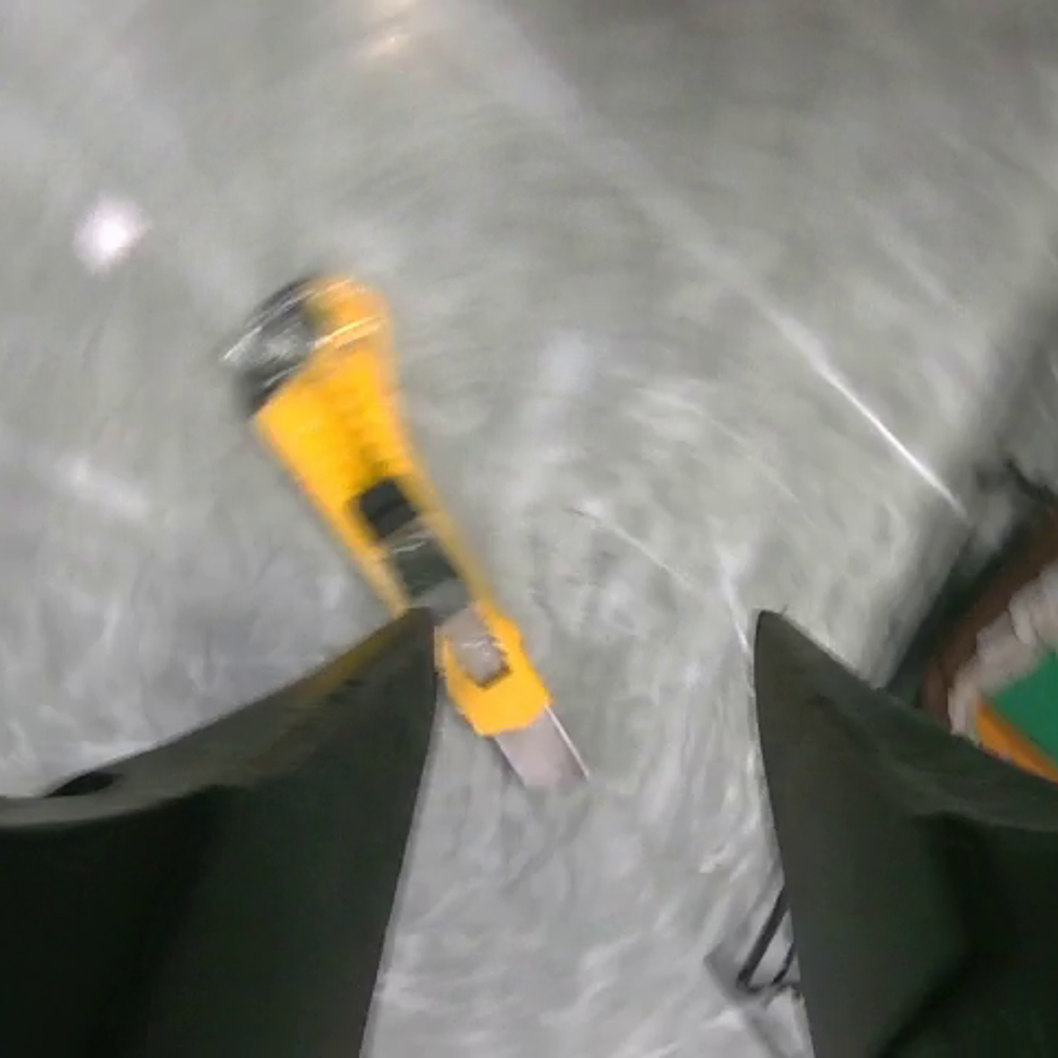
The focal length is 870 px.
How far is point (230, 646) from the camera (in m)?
0.209
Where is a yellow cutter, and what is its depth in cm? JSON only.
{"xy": [314, 358], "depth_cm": 19.0}
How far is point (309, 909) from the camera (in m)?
0.088
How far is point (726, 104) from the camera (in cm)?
21.8
